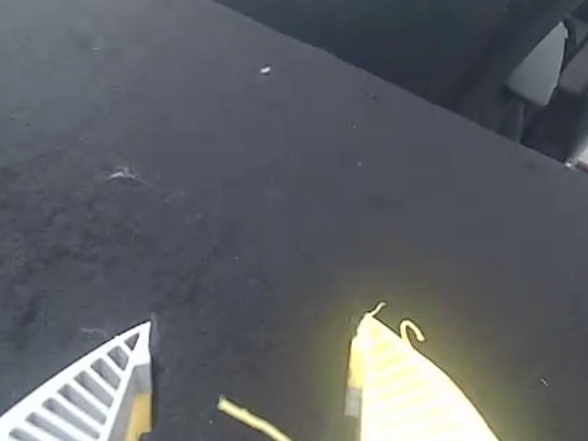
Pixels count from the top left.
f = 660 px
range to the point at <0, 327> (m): 0.260
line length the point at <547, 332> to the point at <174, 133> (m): 0.230
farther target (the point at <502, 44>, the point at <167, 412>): point at <502, 44>
